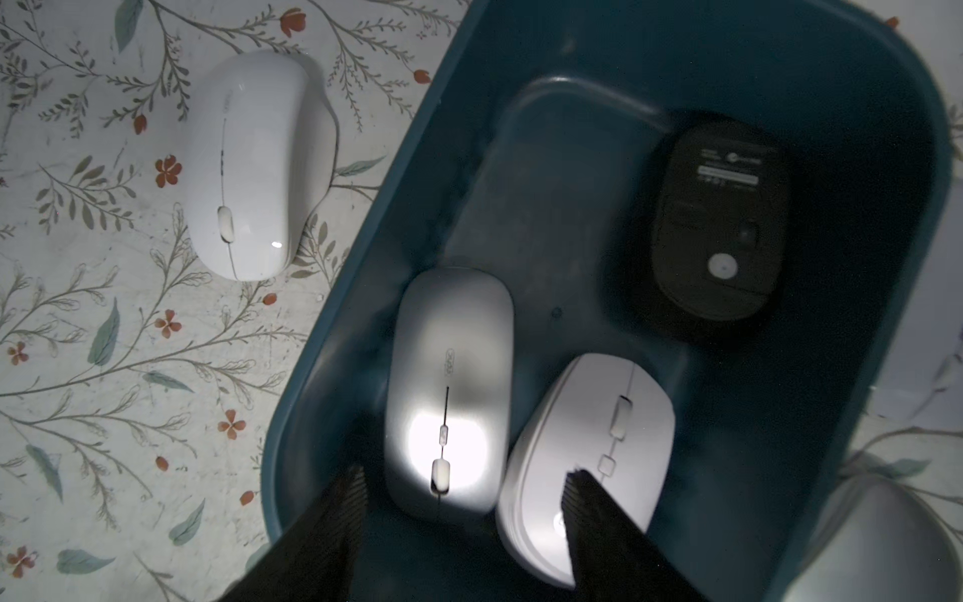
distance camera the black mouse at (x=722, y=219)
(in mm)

About 139 millimeters from the camera.

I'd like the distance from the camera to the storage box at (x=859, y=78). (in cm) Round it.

12 centimeters or so.

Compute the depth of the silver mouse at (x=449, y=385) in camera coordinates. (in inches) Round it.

It's 6 inches away.

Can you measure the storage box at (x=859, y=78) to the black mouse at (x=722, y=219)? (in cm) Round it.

The distance is about 6 centimeters.

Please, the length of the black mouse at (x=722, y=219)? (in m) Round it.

around 0.09 meters

